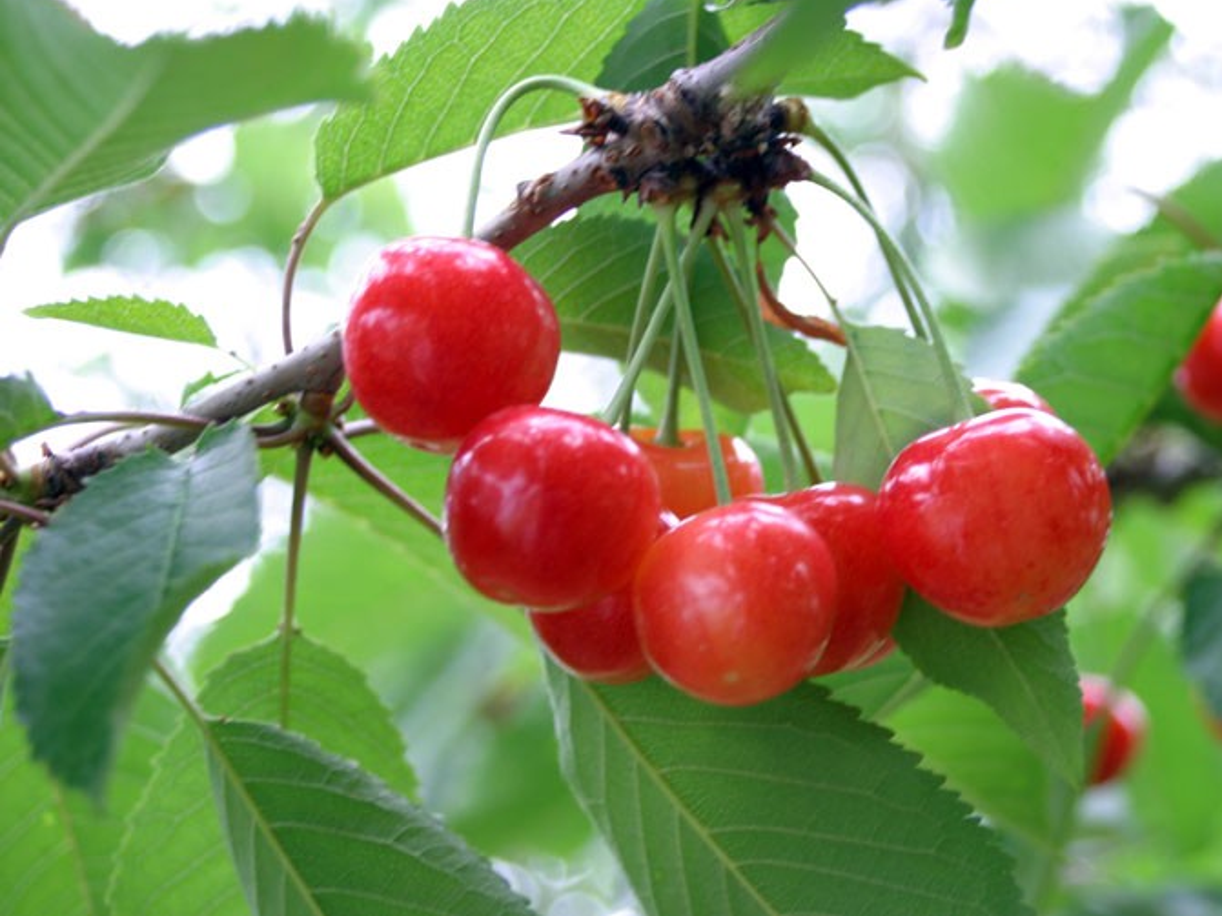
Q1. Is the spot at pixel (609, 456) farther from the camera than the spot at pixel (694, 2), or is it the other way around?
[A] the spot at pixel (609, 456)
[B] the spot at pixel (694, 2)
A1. B

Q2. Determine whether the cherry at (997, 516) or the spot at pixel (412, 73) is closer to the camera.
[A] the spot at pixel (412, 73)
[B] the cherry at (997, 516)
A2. B

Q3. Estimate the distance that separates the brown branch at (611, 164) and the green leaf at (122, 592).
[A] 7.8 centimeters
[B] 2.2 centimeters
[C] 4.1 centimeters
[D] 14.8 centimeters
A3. A

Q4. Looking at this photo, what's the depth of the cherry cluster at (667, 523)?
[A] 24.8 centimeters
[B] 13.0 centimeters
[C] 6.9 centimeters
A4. A

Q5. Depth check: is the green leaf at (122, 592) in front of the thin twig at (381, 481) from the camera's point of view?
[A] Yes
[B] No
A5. A

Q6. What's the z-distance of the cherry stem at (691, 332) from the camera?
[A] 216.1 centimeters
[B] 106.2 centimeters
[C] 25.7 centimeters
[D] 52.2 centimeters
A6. C

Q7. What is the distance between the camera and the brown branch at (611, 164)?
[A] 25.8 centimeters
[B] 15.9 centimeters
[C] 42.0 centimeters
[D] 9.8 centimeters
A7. A

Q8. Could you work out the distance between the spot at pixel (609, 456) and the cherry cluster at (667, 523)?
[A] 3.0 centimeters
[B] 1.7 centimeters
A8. B

